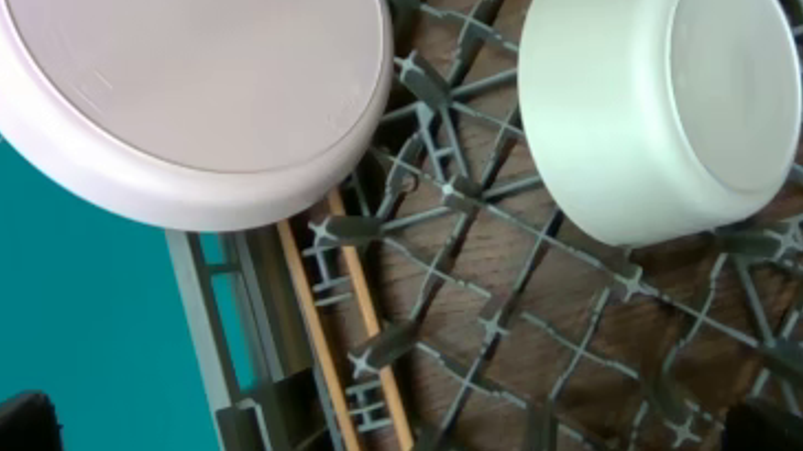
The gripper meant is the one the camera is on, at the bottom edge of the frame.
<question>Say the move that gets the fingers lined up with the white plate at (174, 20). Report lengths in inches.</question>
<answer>3.2 inches left, then 0.5 inches up</answer>
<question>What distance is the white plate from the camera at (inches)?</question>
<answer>approx. 10.4 inches</answer>
